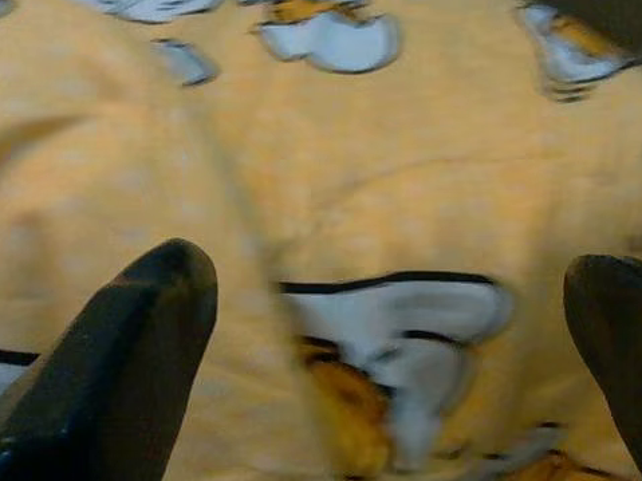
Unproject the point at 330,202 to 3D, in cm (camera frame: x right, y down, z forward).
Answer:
(0.5, -1.9, 27.7)

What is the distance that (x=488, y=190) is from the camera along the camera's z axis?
11.68 inches

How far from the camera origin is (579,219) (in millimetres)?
305

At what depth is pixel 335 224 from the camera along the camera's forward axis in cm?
27.2

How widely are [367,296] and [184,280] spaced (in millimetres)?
184

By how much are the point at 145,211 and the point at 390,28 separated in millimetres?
276

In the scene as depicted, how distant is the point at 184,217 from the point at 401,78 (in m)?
0.20

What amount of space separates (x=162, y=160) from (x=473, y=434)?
23.0cm

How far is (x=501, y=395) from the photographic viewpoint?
30.9cm

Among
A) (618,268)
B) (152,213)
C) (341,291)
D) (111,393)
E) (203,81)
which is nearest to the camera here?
(111,393)

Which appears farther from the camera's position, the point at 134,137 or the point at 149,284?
the point at 134,137

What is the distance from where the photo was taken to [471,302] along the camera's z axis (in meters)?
0.28

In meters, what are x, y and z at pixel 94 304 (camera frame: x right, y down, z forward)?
(-0.031, 0.009, 0.076)

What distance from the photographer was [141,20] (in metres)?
0.40

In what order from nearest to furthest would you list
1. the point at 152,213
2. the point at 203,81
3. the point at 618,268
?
the point at 618,268 < the point at 152,213 < the point at 203,81

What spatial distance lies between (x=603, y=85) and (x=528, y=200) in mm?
154

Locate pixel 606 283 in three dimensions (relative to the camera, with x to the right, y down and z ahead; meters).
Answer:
(0.049, 0.007, 0.090)

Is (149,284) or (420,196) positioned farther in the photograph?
(420,196)

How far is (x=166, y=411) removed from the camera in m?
0.08

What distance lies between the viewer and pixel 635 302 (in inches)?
3.21

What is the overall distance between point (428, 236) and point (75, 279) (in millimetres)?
163

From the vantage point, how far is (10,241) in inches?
8.26

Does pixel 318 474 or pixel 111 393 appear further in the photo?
pixel 318 474
